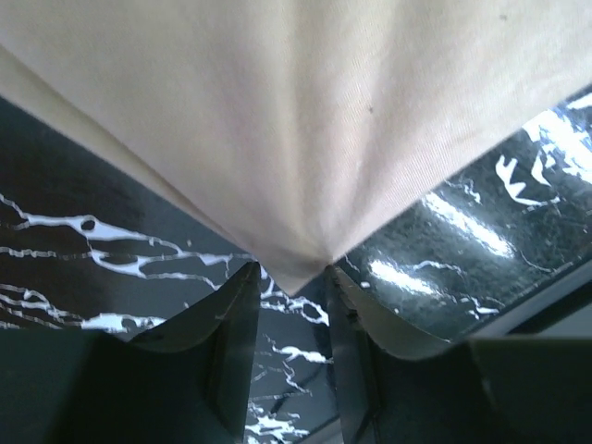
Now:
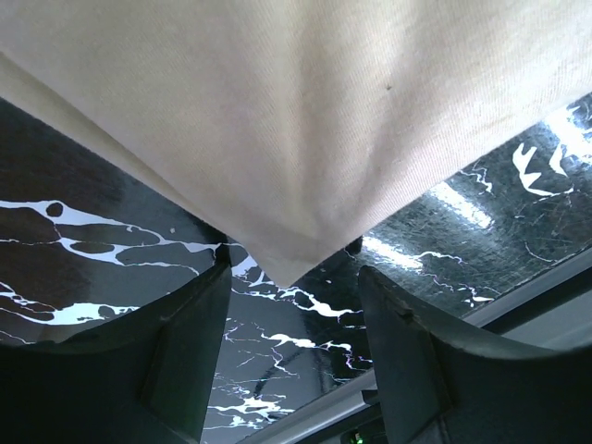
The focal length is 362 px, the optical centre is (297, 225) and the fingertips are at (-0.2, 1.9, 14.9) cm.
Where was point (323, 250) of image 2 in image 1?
[323, 259]
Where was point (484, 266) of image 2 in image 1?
[483, 276]
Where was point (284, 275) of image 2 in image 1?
[290, 284]
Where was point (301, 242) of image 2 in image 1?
[304, 252]
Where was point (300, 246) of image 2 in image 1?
[303, 256]
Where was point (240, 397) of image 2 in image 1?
[254, 415]
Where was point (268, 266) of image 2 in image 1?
[277, 276]
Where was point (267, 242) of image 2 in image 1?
[274, 252]
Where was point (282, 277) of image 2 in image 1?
[289, 286]
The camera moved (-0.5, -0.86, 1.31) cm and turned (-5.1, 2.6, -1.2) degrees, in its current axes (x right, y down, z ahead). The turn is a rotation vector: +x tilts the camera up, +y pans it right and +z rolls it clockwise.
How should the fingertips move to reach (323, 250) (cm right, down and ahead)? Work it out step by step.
Same point in image 1: (323, 259)
Lens distortion: small
With the camera's turn undone = (323, 259) rotated by (5.1, -2.6, 1.2) degrees = (306, 227)
Disparity in y = 227 - 250 = -23 px
Pixels from centre = 227 - 225 = 2 px
Depth = (focal length × move down - pixels from centre × move ahead) / disparity = (362 × (-0.86) - 2 × 1.31) / (-23) = (-311.32 - 2.62) / (-23) = -313.94 / (-23) = 13.6 cm
Right of the camera = (x - centre x) × depth / focal length = (323 - 297) × 13.6 / 362 = 1.0 cm
Down from the camera = (y - centre y) × depth / focal length = (250 - 225) × 13.6 / 362 = 0.9 cm
From the fingertips = (right, down, depth) - fingertips = (1.0, 0.9, 13.6) - (-0.2, 1.9, 14.9) = (1.2, -1.0, -1.3) cm
Would closing now pinch that exact spot? maybe
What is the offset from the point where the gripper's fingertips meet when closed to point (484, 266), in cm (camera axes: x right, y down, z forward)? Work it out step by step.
Same point in image 1: (483, 276)
Lens distortion: small
With the camera's turn undone = (483, 276) rotated by (5.1, -2.6, 1.2) degrees = (460, 246)
Disparity in x = 460 - 484 = -24 px
Pixels from centre = 460 - 297 = 163 px
Depth = (focal length × move right - pixels from centre × move ahead) / disparity = (362 × (-0.5) - 163 × 1.31) / (-24) = (-181 - 213.53) / (-24) = -394.53 / (-24) = 16.4 cm
Right of the camera = (x - centre x) × depth / focal length = (484 - 297) × 16.4 / 362 = 8.5 cm
Down from the camera = (y - centre y) × depth / focal length = (266 - 225) × 16.4 / 362 = 1.9 cm
From the fingertips = (right, down, depth) - fingertips = (8.5, 1.9, 16.4) - (-0.2, 1.9, 14.9) = (8.7, 0.0, 1.5) cm
Would closing now pinch that exact spot? no
